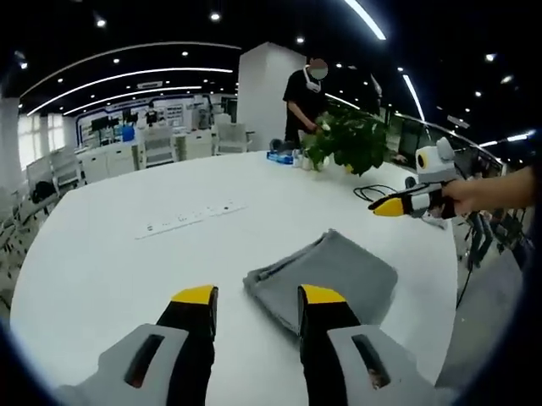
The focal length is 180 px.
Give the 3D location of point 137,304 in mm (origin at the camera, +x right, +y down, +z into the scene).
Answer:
(-190, 145, 186)

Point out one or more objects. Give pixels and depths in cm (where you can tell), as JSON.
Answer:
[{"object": "white table", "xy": [102, 271]}, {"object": "folded grey towel", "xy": [326, 275], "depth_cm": 23.6}]

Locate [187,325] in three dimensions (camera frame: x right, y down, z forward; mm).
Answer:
(-35, 53, 62)

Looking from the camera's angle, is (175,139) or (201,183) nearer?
(201,183)

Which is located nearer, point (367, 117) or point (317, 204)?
point (317, 204)

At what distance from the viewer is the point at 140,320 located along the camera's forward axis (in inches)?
6.40

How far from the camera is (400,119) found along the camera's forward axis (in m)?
4.354

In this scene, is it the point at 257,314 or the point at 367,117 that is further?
the point at 367,117

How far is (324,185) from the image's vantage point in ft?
2.183

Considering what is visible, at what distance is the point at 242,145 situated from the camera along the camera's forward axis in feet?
8.718

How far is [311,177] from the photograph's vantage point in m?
0.744

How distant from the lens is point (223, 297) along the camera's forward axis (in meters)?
0.230

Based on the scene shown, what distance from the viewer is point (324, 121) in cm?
69.2

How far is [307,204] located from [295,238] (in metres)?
0.174

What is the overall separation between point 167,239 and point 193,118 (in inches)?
131.49

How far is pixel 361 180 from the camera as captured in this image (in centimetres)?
77.6

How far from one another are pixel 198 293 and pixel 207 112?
3642mm

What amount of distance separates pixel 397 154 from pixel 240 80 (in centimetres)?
549.5
